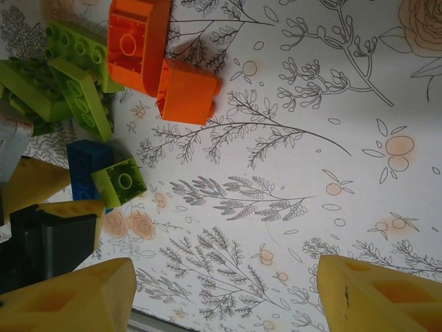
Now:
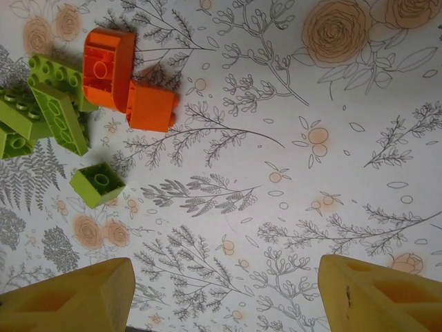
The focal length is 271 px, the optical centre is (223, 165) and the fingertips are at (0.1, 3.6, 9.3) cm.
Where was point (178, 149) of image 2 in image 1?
[216, 143]
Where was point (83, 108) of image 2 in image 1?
[107, 89]
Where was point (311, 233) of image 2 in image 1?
[370, 257]
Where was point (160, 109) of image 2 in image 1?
[198, 97]
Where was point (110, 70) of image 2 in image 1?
[139, 45]
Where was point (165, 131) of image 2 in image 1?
[202, 123]
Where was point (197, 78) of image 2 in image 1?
[246, 60]
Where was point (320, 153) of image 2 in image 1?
[398, 168]
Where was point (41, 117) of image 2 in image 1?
[61, 96]
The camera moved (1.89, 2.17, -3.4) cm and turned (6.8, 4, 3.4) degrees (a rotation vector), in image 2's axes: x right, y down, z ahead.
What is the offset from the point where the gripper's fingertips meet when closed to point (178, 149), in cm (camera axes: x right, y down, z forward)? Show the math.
In image 1: (216, 143)
Lens distortion: small
With the camera's turn undone = (216, 143) rotated by (-6.8, -4, -3.4) degrees = (197, 176)
Shift in y = 176 − 149 = 27 px
Pixels from centre = 176 − 165 = 11 px
Depth = (focal length × move down − pixels from centre × move ahead) ÷ shift = (271 × 2.17 − 11 × (-3.4)) ÷ 27 = (588.07 − (-37.4)) ÷ 27 = 625.47 ÷ 27 = 23.2 cm
Right of the camera = (x − centre x) × depth ÷ focal length = (178 − 223) × 23.2 ÷ 271 = -3.9 cm
Down from the camera = (y − centre y) × depth ÷ focal length = (149 − 165) × 23.2 ÷ 271 = -1.4 cm
From the fingertips = (right, down, depth) − fingertips = (-3.9, -1.4, 23.2) − (0.1, 3.6, 9.3) = (-4.0, -5.0, 13.9) cm
Between the fingers? no
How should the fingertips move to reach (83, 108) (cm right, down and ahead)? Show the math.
In image 1: (107, 89)
Lens distortion: small
With the camera's turn undone = (107, 89) rotated by (-6.8, -4, -3.4) degrees = (84, 128)
Shift in y = 128 − 108 = 20 px
Pixels from centre = 128 − 165 = -37 px
Depth = (focal length × move down − pixels from centre × move ahead) ÷ shift = (271 × 2.17 − (-37) × (-3.4)) ÷ 20 = (588.07 − 125.8) ÷ 20 = 462.27 ÷ 20 = 23.1 cm
Right of the camera ≈ -12.1 cm
Down from the camera ≈ -5.0 cm
From the fingertips = (right, down, depth) − fingertips = (-12.1, -5.0, 23.1) − (0.1, 3.6, 9.3) = (-12.2, -8.6, 13.8) cm
Between the fingers? no
